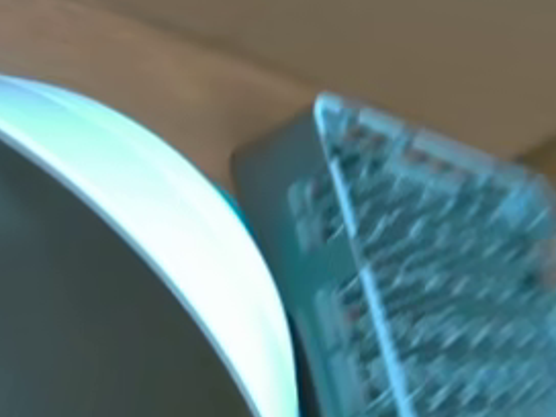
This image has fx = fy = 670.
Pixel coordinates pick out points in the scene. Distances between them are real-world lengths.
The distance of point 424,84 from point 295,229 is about 37 cm.
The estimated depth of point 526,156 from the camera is 113 cm.
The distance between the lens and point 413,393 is 60 cm.
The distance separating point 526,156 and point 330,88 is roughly 50 cm.
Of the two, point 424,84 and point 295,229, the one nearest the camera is point 295,229.
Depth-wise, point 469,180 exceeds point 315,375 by 27 cm.
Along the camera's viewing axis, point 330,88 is 80 cm out.
